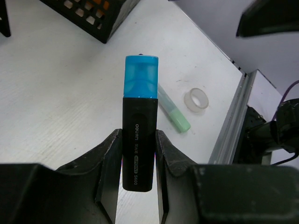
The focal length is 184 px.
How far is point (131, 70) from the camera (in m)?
0.139
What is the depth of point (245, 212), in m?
0.029
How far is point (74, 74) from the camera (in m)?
0.287
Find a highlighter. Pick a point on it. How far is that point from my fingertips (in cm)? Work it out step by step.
Where the fingertips would meet: pixel (139, 134), depth ≈ 14.9 cm
Highlighter: pixel (139, 154), depth ≈ 13.7 cm
Ahead = object depth - fingertip depth = 13.7 - 14.9 = -1.2 cm
Right of the fingertips ≈ 0.0 cm
Down from the fingertips ≈ 1.3 cm
Distance = sqrt(ahead^2 + right^2 + down^2) = sqrt((-1.2)^2 + 0.0^2 + 1.3^2) = 1.8 cm
